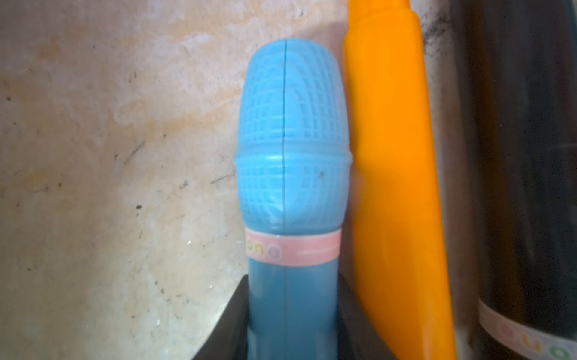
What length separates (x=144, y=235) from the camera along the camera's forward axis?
115 mm

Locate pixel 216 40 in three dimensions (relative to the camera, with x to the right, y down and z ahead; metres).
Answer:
(-0.041, -0.073, 0.114)

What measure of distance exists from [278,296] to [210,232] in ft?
0.203

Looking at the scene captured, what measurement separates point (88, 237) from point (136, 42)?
0.363 ft

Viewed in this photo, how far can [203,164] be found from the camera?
4.44 inches

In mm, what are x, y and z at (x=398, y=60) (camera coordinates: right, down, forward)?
(43, -43, 79)

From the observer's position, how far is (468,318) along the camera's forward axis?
0.319ft

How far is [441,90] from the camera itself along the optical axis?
0.101 m

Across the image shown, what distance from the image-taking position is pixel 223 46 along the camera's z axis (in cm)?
11.4

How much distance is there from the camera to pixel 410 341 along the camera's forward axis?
69 millimetres

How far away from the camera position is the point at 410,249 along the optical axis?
72 millimetres

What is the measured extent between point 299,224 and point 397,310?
4.6cm

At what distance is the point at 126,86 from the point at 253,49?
78mm

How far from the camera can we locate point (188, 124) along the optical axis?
0.114m

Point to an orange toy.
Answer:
[393, 156]

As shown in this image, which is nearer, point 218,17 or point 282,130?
point 282,130

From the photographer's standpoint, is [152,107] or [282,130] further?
[152,107]

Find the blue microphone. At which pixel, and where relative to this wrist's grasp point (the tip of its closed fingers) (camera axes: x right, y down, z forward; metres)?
[293,134], offset (0.001, -0.063, -0.032)
